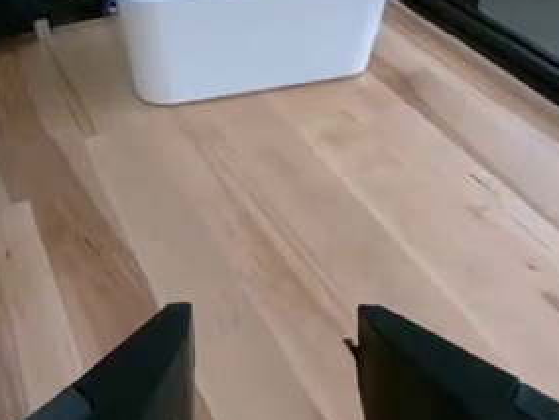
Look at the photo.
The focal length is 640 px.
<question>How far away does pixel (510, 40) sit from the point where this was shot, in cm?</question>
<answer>51.1 cm</answer>
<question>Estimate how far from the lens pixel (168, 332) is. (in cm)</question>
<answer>9.0 cm</answer>
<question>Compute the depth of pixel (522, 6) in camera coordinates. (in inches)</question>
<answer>102.3 in</answer>
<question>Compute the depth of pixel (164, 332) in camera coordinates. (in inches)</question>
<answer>3.6 in</answer>
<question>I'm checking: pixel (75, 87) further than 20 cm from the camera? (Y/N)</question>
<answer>Y</answer>
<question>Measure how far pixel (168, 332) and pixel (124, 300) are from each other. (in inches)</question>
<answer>9.2 in</answer>
